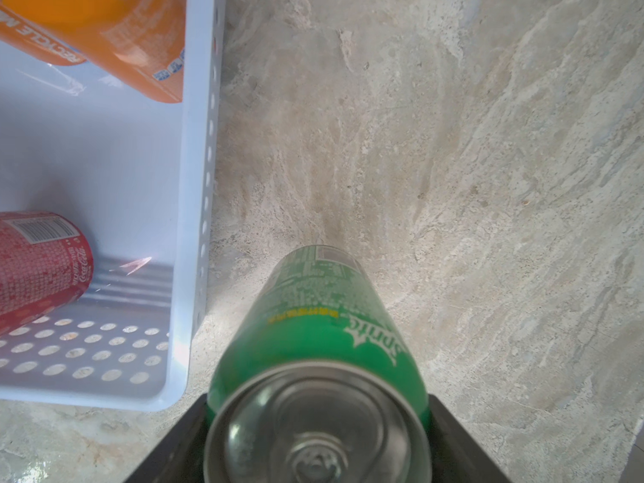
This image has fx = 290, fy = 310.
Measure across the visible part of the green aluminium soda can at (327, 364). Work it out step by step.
Real size ~ 5.3 cm
Edges: (218, 364), (415, 364)
Apparent size = 415 - 218 = 197 px
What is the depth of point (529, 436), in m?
0.264
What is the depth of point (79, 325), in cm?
19.6
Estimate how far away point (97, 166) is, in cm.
20.0
